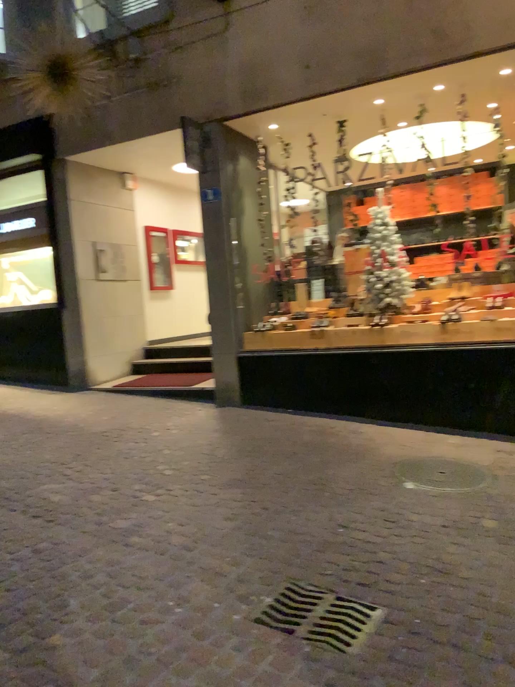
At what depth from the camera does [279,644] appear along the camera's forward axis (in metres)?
2.28

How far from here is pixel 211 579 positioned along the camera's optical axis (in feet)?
8.99

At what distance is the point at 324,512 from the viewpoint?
349 cm

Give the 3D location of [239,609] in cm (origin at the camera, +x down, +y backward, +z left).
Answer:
(120, -251, 8)

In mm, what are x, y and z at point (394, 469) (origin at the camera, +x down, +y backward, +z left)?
(994, -4230, -1026)

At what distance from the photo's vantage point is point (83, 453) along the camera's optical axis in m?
4.62

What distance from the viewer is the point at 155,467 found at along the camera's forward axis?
4320 millimetres

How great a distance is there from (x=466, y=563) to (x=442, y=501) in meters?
0.78

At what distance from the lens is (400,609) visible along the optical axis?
249 centimetres

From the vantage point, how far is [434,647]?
2250 mm

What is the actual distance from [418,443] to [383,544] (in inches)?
79.8

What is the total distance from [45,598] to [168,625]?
2.01ft

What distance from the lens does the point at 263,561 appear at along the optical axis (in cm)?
292

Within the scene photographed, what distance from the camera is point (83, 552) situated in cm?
299

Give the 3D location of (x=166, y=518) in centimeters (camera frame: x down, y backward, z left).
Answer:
(110, -342, 54)
